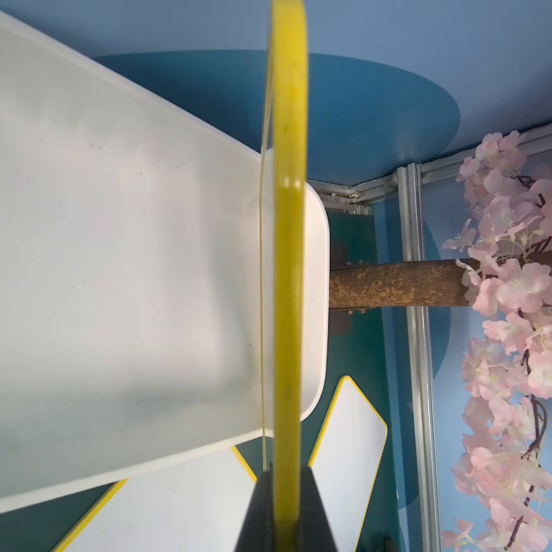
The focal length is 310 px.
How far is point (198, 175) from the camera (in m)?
0.304
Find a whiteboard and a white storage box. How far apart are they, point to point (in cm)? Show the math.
Whiteboard: at (288, 239), depth ≈ 5.5 cm
White storage box: at (37, 239), depth ≈ 22.3 cm
Gap in the image plane ≈ 18.0 cm
Depth gap = 22.3 - 5.5 = 16.8 cm
Total distance = sqrt(gap in the image plane^2 + depth gap^2) = sqrt(18.0^2 + 16.8^2) = 24.6 cm
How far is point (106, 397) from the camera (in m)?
0.254
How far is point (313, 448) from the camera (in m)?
0.449
